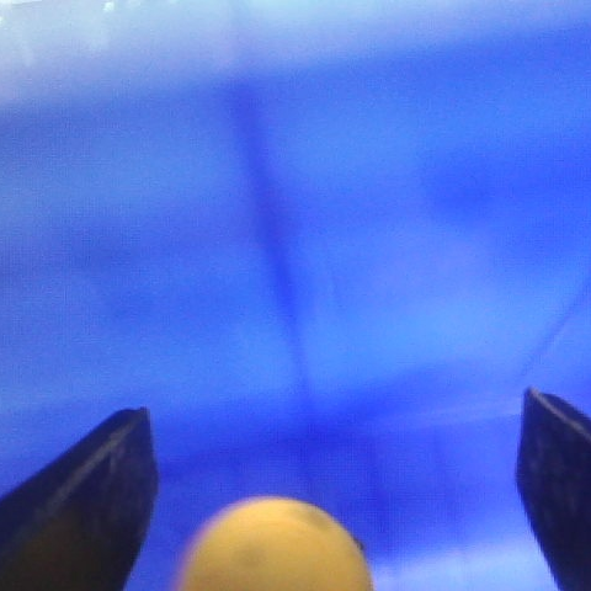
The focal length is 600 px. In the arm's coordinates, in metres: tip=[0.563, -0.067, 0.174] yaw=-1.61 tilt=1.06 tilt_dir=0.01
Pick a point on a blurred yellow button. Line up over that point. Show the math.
Blurred yellow button: at (276, 547)
Spot straight below the gripper: (367, 579)
Gap right in the image ≈ -0.015 m
Gap up in the image ≈ -0.012 m (measured in the arm's xy plane; from this camera angle, the point appears above the landing spot)
Image right, in the arm's axes = (cos(yaw), sin(yaw)) = (cos(-1.61), sin(-1.61)) = (-0.039, -0.999)
Image up, in the arm's axes = (-sin(yaw), cos(yaw)) = (0.999, -0.039)
Move = gap right · image right + gap up · image up = -0.015 · (-0.039, -0.999) + (-0.012) · (0.999, -0.039) = (-0.011, 0.015) m
Target = tip + move = (0.563, -0.067) + (-0.011, 0.015) = (0.552, -0.052) m
Length of the move = √((-0.011)² + 0.015²) = 0.019 m
Lined up before moving (within 0.02 m)? 0.019 < 0.02, so yes
